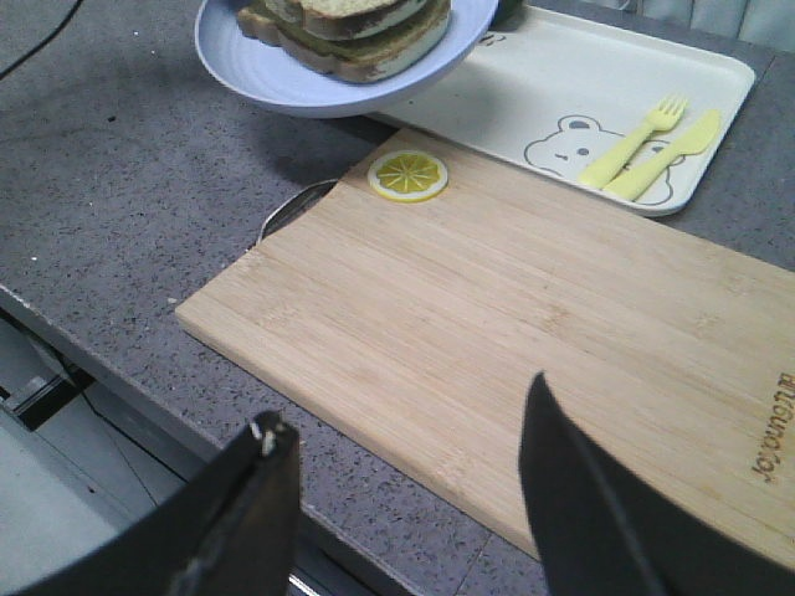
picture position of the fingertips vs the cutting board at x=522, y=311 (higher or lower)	lower
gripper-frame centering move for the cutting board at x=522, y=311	7 centimeters right; 7 centimeters down
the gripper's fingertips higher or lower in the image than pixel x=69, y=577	higher
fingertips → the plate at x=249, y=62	42 centimeters
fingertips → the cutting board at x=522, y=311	25 centimeters
